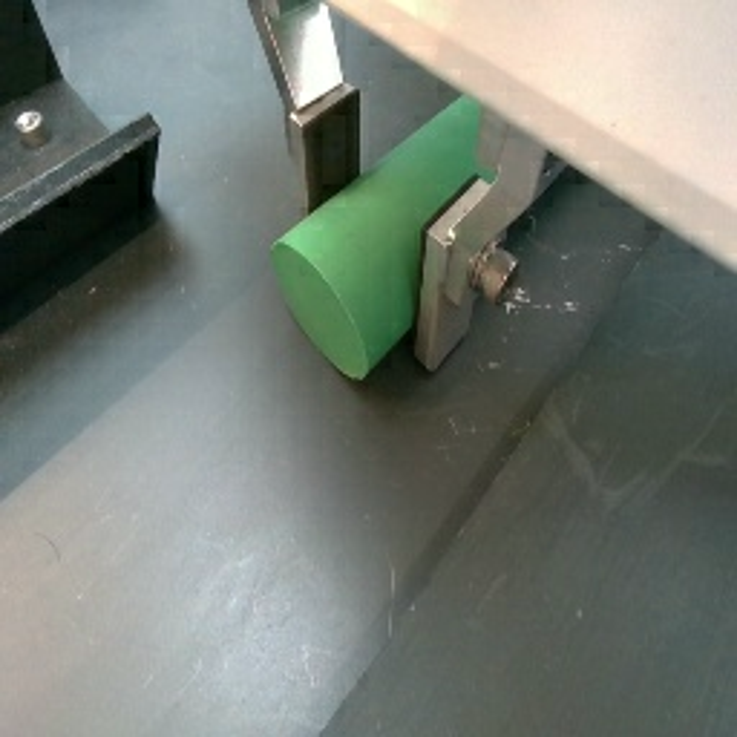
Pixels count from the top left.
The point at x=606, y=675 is 3.9 centimeters above the table.
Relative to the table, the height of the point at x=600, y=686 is 3.9 centimeters.
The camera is 11.6 centimeters above the table.
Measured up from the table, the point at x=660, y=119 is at 8.1 centimeters.
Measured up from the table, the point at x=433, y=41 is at 7.6 centimeters.
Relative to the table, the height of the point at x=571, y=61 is 8.1 centimeters.
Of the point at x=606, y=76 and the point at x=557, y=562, the point at x=557, y=562 is lower.
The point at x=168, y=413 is 0.0 centimeters above the table.
